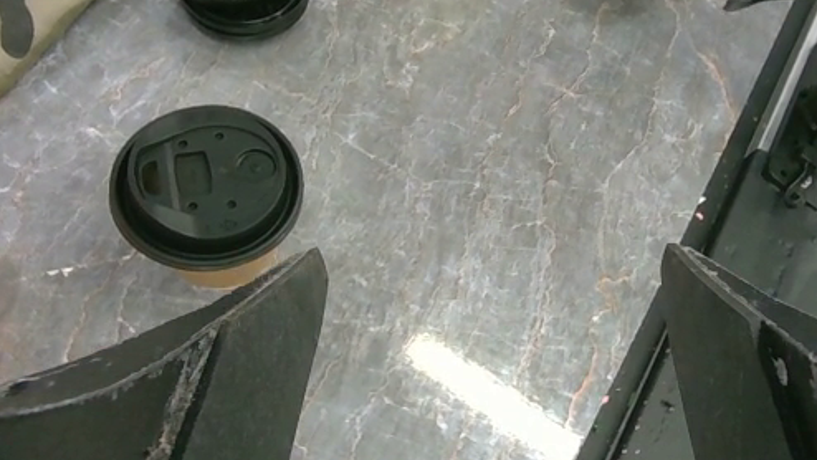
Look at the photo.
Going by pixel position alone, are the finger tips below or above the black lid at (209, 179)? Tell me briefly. In the photo, the finger tips are below the black lid at (209, 179).
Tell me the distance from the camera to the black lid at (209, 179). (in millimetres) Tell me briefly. Depth: 313 mm.
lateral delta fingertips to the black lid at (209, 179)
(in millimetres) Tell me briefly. 138 mm left, roughly.
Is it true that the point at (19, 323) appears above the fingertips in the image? No.
